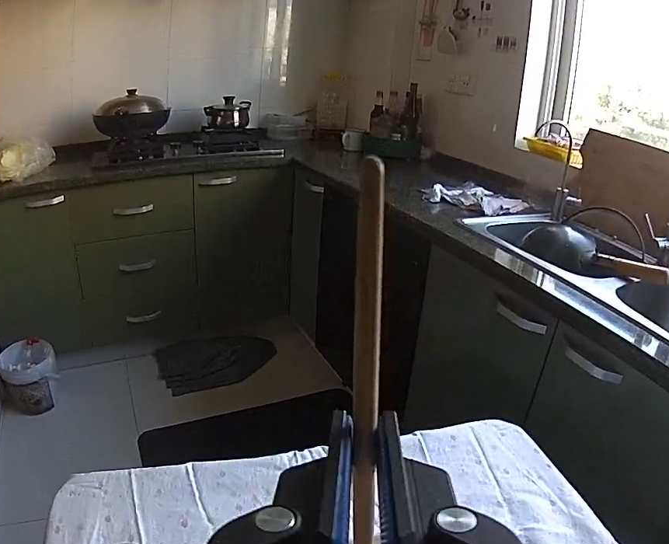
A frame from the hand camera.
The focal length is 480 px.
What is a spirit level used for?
A spirit level is used to check whether a surface is perfectly horizontal or vertical.

Point <510, 491> vs point <295, 314>: is the first one nearer the camera? Return a boolean.
True

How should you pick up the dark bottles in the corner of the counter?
One at a time, upright, gripping gently

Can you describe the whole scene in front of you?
I'm in a kitchen with green cabinets, dark countertops and a bright window on the right. There are pots on a stove at the back and a double sink on the right. In front of me is a table with a pale cloth, and my gripper is holding an upright wooden stick.

Need depth of point <599, 88> from the camera.
Point <599, 88> has a depth from the camera of 1.31 m.

Please report the distance between the lens and point <576, 386>.
Seen from the camera, point <576, 386> lies at a depth of 0.76 m.

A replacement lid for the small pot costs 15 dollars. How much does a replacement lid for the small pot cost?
The replacement lid costs 15 dollars.

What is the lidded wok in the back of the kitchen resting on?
The stove

Which has the larger distance to the camera, the point near <368, 345> or point <440, 209>?
Comparing the point near <368, 345> with point <440, 209>, the object at greater depth is point <440, 209>.

